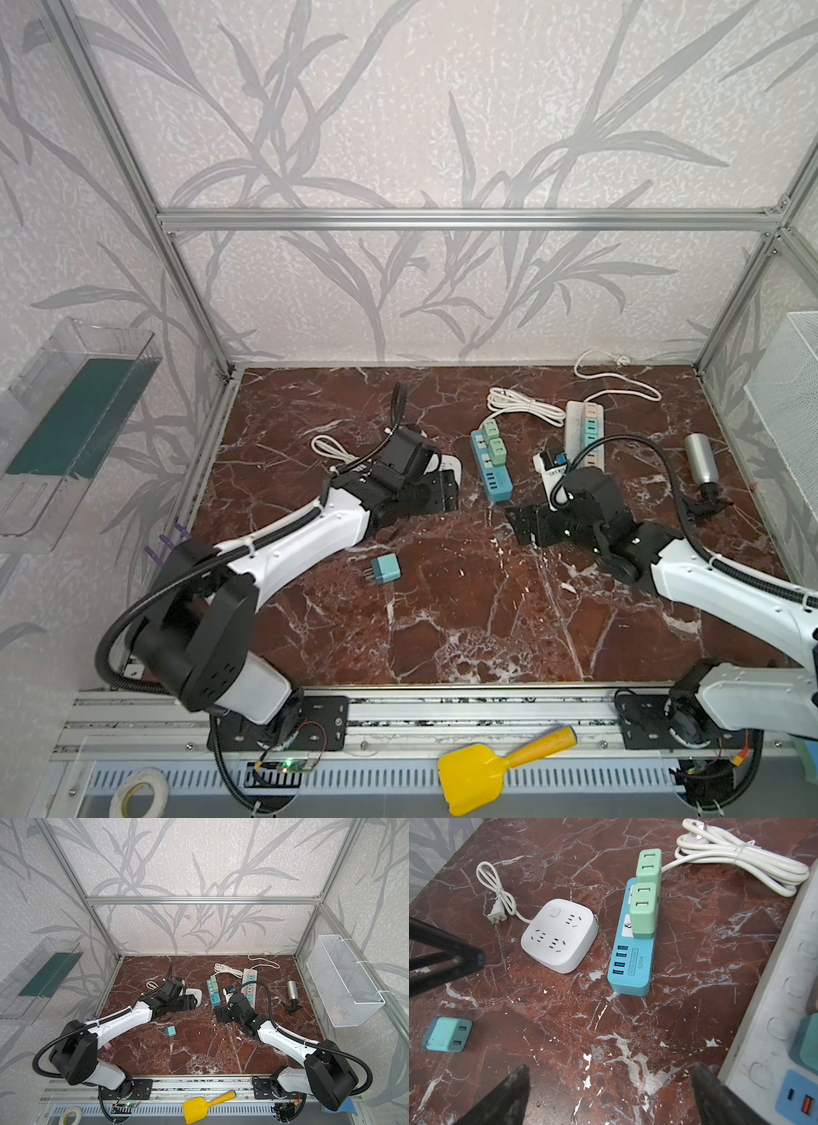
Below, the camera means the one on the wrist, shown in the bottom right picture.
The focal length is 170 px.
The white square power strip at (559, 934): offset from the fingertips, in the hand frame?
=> left by 6.8 centimetres, up by 2.1 centimetres, forward by 18.9 centimetres
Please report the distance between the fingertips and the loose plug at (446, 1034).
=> 25.5 centimetres
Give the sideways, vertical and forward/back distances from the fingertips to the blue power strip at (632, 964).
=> right by 3.1 centimetres, up by 0.3 centimetres, forward by 12.9 centimetres
